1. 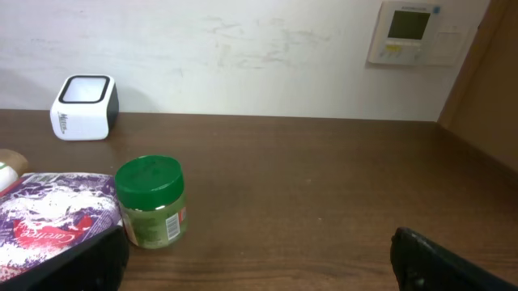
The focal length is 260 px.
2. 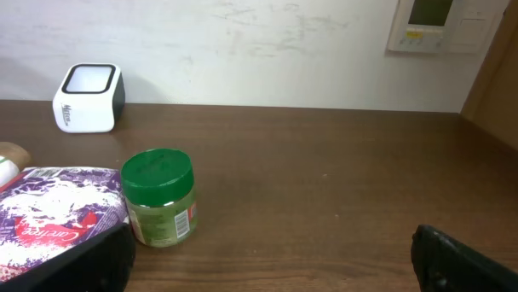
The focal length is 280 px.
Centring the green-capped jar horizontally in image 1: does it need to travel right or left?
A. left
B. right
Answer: B
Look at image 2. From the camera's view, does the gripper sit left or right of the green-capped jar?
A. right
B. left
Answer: A
